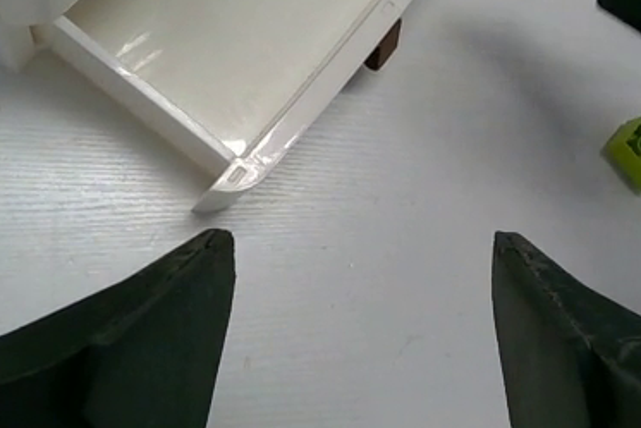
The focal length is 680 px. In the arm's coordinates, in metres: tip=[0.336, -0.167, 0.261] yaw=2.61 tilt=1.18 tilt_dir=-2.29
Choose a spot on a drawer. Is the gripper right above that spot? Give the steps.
Drawer: pixel (227, 55)
Where the gripper would land: (188, 305)
Offset right in the image: about 0.010 m
Offset up in the image: about 0.145 m
Image right, in the arm's axes = (cos(yaw), sin(yaw)) = (cos(2.61), sin(2.61)) = (-0.862, 0.507)
Image up, in the arm's axes = (-sin(yaw), cos(yaw)) = (-0.507, -0.862)
Move = offset right * image right + offset up * image up = 0.010 * (-0.862, 0.507) + 0.145 * (-0.507, -0.862) = (-0.082, -0.120) m
Goal = tip + move = (0.336, -0.167) + (-0.082, -0.120) = (0.254, -0.287) m
Distance to move = sqrt((-0.082)^2 + (-0.120)^2) = 0.145 m
Lined up (within 0.02 m)? 0.145 >= 0.02, so no
